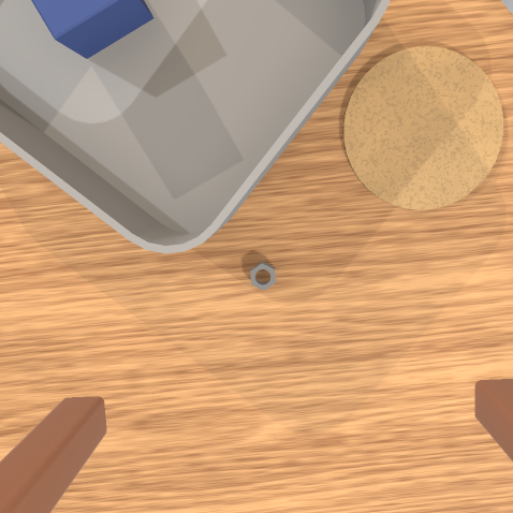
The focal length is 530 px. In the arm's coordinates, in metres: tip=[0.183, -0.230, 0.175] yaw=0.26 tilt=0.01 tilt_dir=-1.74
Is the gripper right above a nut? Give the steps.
Nut: at (260, 283)
Going straight down, the gripper lands at: (285, 265)
Gap right in the image ≈ -0.017 m
Gap up in the image ≈ -0.011 m
Image right, in the arm's axes = (cos(yaw), sin(yaw)) = (cos(0.26), sin(0.26)) = (0.966, 0.257)
Image up, in the arm's axes = (-sin(yaw), cos(yaw)) = (-0.257, 0.966)
Move = gap right × image right + gap up × image up = -0.017 × (0.966, 0.257) + (-0.011) × (-0.257, 0.966) = (-0.014, -0.015) m
New position = tip + move = (0.183, -0.230) + (-0.014, -0.015) = (0.169, -0.245) m
Length of the move = √((-0.014)² + (-0.015)²) = 0.021 m
Lined up (within 0.02 m)? 0.021 ≥ 0.02, so no
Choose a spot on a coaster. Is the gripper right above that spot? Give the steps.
Coaster: at (423, 128)
Going straight down, the gripper lands at: (285, 265)
Gap right in the image ≈ 0.091 m
Gap up in the image ≈ 0.086 m
Image right, in the arm's axes = (cos(yaw), sin(yaw)) = (cos(0.26), sin(0.26)) = (0.966, 0.257)
Image up, in the arm's axes = (-sin(yaw), cos(yaw)) = (-0.257, 0.966)
Move = gap right × image right + gap up × image up = 0.091 × (0.966, 0.257) + 0.086 × (-0.257, 0.966) = (0.066, 0.106) m
New position = tip + move = (0.183, -0.230) + (0.066, 0.106) = (0.249, -0.124) m
Length of the move = √(0.066² + 0.106²) = 0.125 m
Lined up (within 0.02 m)? 0.125 ≥ 0.02, so no
